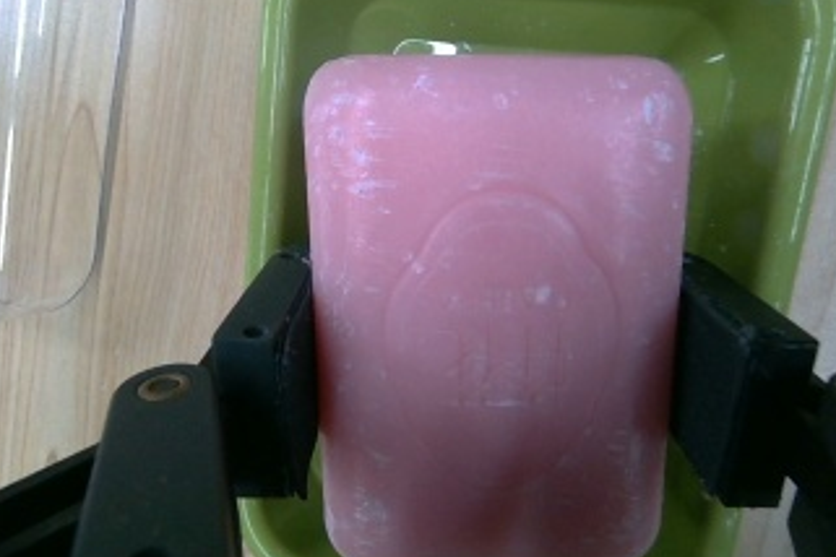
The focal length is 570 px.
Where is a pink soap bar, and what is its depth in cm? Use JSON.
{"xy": [498, 165], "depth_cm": 6.5}
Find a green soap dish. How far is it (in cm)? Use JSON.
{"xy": [738, 22], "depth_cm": 9.3}
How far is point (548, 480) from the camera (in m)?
0.074
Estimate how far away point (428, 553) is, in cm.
7.6
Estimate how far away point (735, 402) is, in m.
0.065
